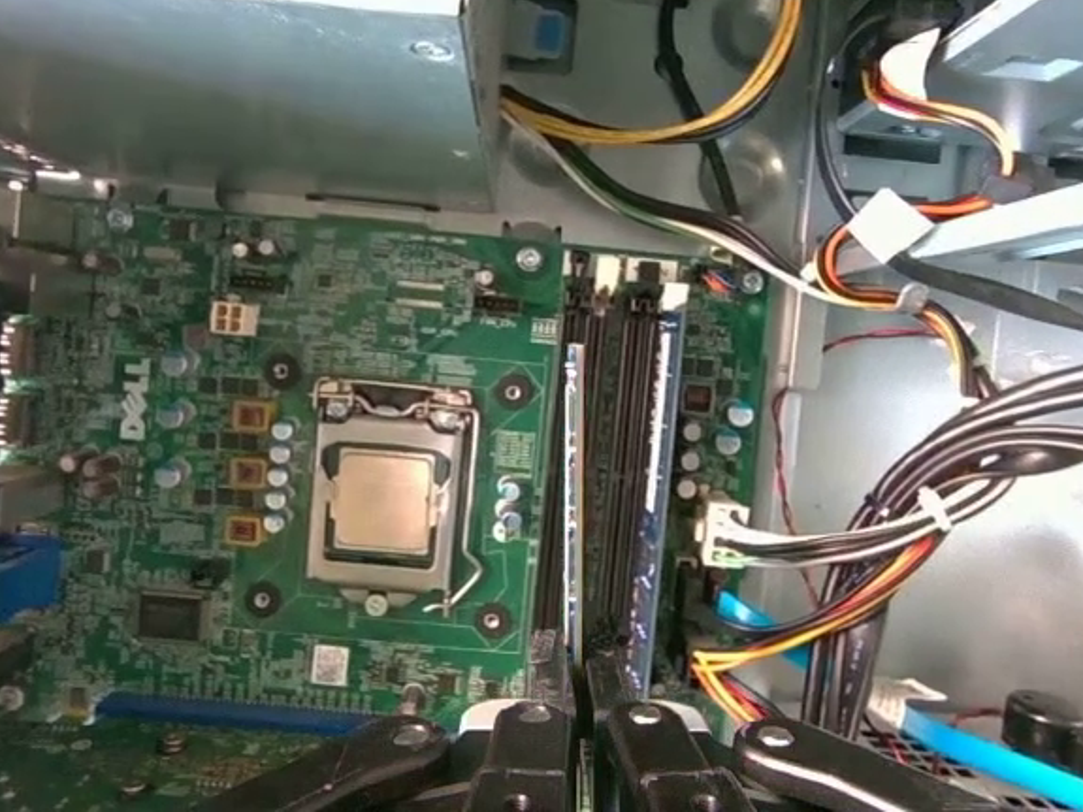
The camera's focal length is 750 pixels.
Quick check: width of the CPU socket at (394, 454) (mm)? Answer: 50 millimeters
